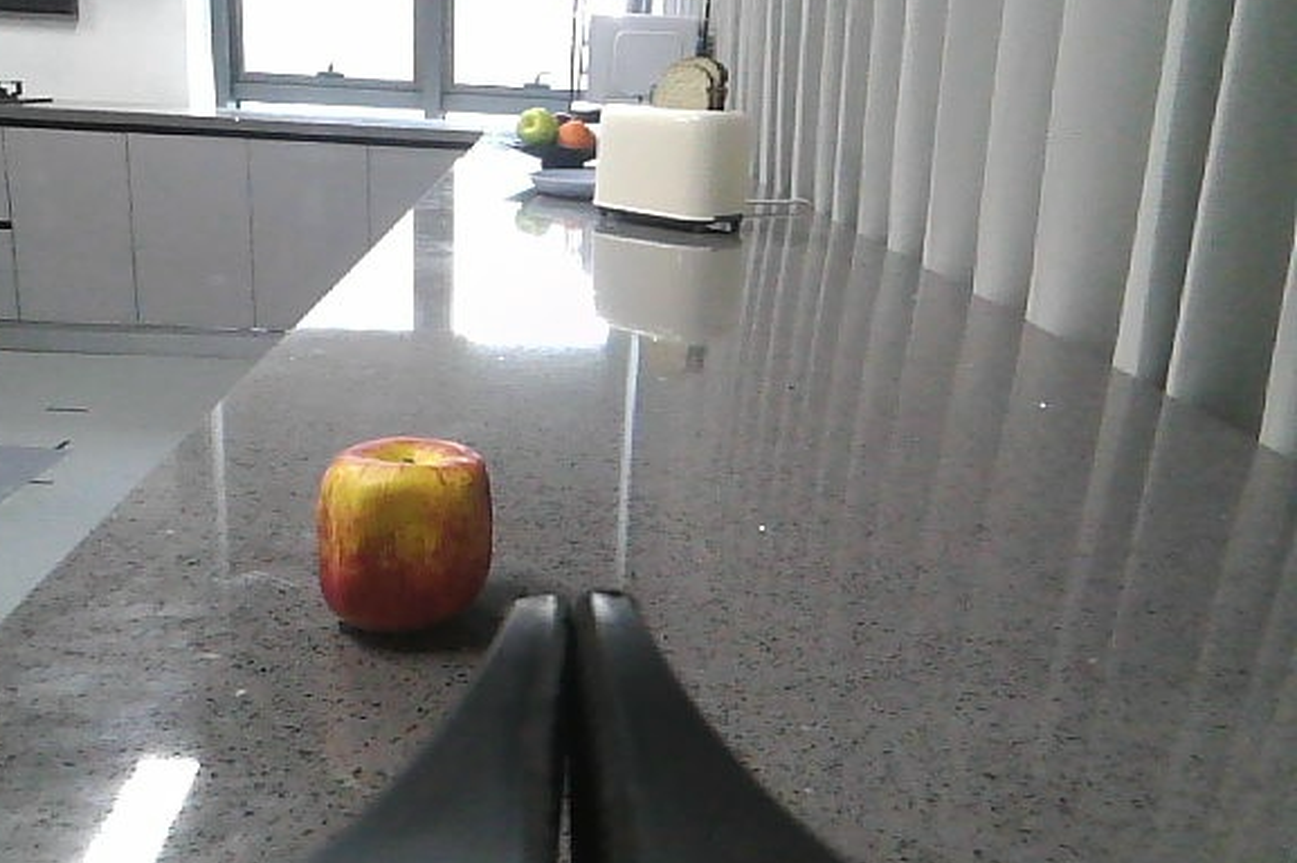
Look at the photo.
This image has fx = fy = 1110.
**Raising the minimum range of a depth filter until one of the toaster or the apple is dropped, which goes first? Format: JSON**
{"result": "the apple"}

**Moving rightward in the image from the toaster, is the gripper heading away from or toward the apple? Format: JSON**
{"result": "away from"}

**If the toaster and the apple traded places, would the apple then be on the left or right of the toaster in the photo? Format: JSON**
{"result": "right"}

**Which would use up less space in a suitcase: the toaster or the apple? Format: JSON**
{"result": "the apple"}

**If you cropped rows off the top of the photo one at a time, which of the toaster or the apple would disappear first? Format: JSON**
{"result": "the toaster"}

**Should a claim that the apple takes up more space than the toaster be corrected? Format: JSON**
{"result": "yes"}

